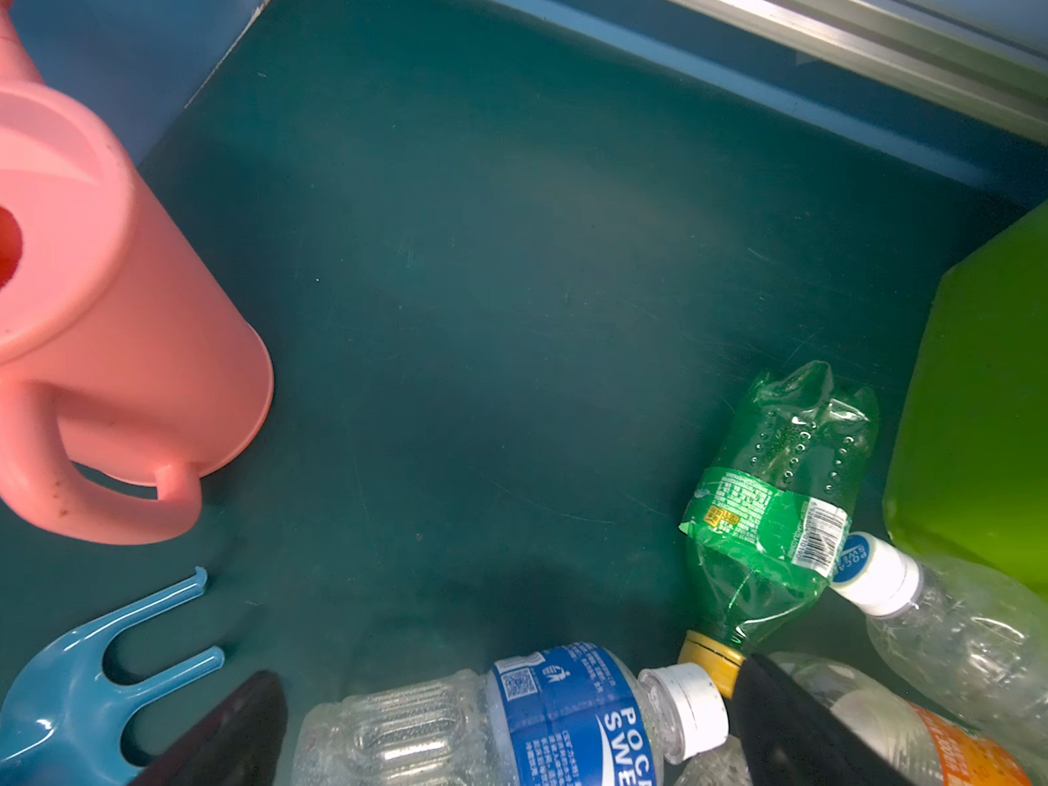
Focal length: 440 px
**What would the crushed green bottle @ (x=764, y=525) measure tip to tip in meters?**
0.131 metres

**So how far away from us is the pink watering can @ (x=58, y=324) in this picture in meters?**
0.118 metres

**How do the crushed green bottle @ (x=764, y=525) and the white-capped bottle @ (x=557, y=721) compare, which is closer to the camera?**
the white-capped bottle

